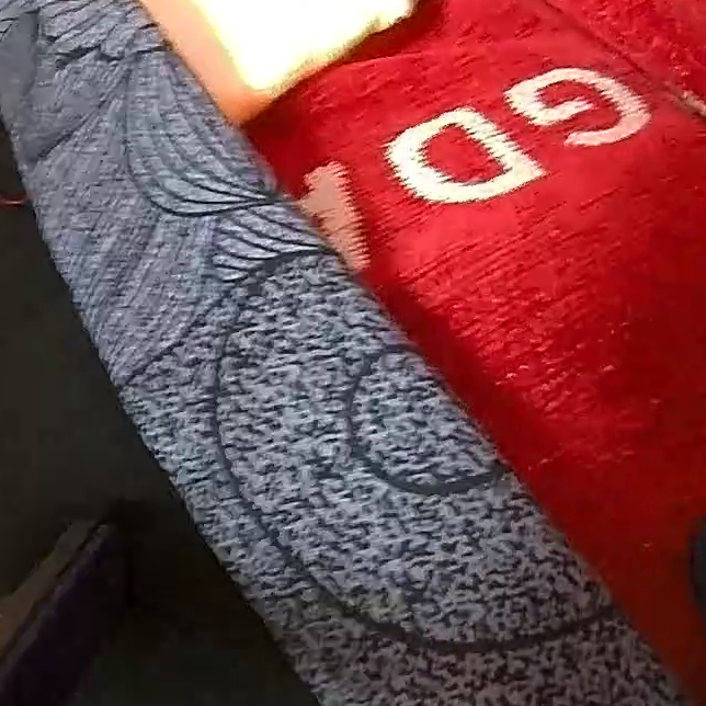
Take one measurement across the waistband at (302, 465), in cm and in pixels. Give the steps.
Real size ≈ 4.7 cm
Opposite edges: (206, 542), (428, 367)
Size in pixels = √((428 - 206)² + (542 - 367)²) = 283 px
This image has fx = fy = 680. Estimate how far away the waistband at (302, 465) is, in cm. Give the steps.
Distance = focal length · real size / size in pixels = 680 · 4.7 / 283 = 11.3 cm
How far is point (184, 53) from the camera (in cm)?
15.5
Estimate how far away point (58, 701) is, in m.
0.075
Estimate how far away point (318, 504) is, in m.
0.105
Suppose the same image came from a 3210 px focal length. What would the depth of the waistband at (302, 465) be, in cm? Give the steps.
Distance = focal length · real size / size in pixels = 3210 · 4.7 / 283 = 53.3 cm
